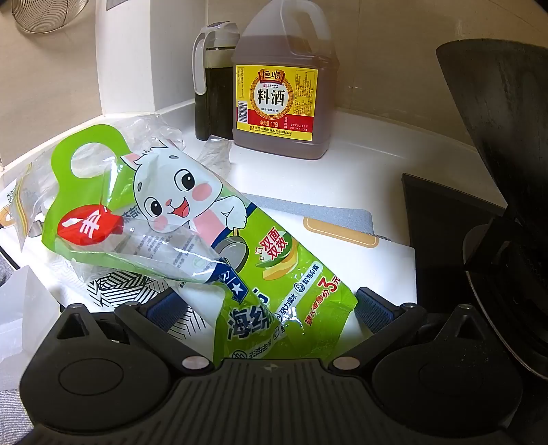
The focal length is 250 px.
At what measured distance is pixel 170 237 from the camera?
0.094 meters

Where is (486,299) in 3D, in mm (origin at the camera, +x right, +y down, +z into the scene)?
(171, 57, 146)

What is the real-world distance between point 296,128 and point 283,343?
28.8cm

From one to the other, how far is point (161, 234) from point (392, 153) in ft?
1.319

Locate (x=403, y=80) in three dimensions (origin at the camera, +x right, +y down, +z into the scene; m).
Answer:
(0.210, -0.238, 0.321)

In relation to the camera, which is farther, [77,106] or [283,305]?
[77,106]

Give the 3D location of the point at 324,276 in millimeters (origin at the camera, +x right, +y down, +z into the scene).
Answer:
(24, 23, 117)

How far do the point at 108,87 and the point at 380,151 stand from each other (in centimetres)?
50.1

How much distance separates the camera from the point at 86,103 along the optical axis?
1.105ft

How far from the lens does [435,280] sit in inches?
6.87

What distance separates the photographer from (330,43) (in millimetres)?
269

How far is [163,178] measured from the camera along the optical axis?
0.105 meters

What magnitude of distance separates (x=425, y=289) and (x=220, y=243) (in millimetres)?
159

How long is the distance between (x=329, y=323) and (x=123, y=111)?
0.466 metres

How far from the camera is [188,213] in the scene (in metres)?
0.105

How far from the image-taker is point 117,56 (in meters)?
0.302

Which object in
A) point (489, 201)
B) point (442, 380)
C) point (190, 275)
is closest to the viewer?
point (442, 380)

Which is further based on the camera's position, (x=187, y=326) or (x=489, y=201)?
(x=489, y=201)

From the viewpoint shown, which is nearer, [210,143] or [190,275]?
[190,275]

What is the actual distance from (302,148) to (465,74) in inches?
9.85

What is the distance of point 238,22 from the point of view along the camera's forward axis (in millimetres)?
347

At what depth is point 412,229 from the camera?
22.7 cm

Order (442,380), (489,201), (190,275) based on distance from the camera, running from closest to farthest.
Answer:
(442,380) < (190,275) < (489,201)
